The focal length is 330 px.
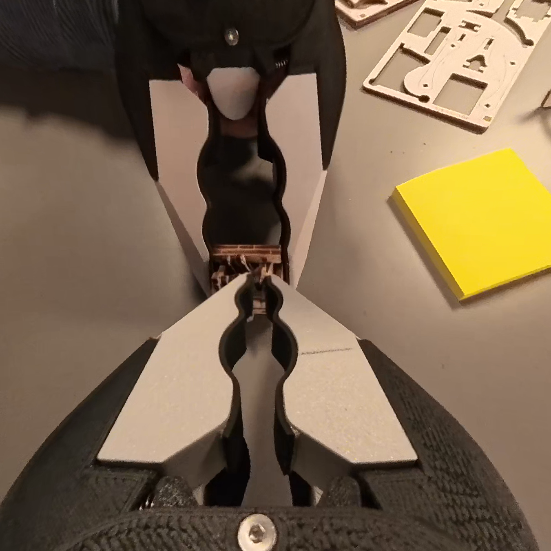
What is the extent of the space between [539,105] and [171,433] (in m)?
0.304

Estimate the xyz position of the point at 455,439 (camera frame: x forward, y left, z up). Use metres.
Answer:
(0.067, -0.037, -0.035)

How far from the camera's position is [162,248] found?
0.673 ft

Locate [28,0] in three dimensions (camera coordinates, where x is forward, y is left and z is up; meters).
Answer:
(0.229, 0.163, 0.179)

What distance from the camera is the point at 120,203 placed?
22.2 centimetres

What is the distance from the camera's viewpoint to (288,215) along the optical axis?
0.165 m

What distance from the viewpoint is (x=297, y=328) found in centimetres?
10.0

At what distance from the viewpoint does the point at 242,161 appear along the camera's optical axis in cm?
23.4

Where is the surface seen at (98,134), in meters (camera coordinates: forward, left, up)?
(0.251, 0.133, 0.103)

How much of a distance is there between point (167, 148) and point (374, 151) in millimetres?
141

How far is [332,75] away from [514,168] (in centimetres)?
13.3

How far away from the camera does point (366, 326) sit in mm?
178

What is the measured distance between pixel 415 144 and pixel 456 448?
21.4 cm

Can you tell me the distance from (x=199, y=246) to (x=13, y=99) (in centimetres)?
24.3

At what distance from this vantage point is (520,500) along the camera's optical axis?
140 mm

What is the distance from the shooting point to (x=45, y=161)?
0.792 ft

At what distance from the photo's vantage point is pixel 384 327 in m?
0.178
